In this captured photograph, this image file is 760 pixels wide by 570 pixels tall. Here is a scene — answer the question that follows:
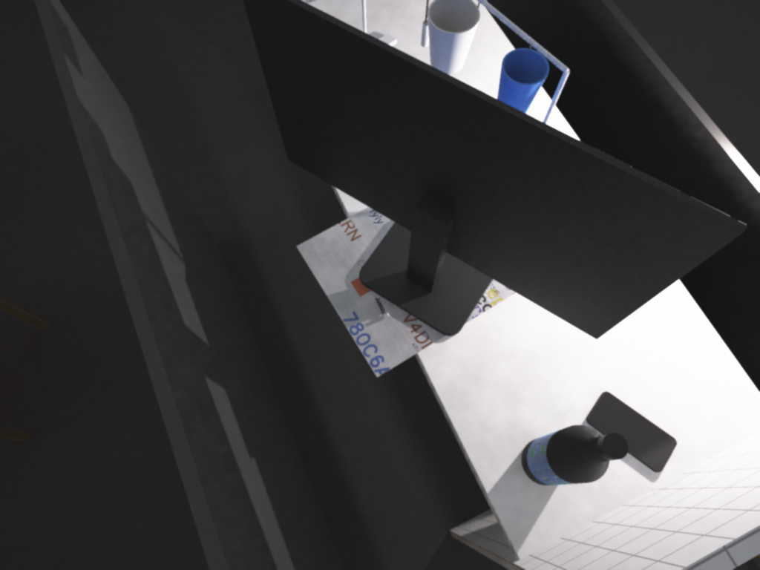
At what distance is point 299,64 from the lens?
0.69 meters

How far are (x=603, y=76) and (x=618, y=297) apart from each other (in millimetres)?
743

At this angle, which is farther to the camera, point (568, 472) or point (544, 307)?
point (544, 307)

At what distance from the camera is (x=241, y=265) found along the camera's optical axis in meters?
2.01

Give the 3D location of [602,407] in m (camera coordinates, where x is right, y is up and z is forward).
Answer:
(0.383, -0.211, 0.936)

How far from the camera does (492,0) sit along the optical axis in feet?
5.01

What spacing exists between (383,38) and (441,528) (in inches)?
55.17

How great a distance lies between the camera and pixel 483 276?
1.02m

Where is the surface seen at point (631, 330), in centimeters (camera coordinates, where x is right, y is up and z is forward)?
(46.0, -8.4, 99.4)

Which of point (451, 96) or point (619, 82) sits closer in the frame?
point (451, 96)

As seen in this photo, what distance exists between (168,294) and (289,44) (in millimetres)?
463

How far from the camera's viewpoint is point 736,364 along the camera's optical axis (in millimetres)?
970

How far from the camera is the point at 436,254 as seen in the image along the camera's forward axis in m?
0.86

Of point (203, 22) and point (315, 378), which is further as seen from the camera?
point (203, 22)

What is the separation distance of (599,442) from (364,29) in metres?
0.94

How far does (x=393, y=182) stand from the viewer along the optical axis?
0.81m

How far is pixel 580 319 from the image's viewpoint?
0.81 metres
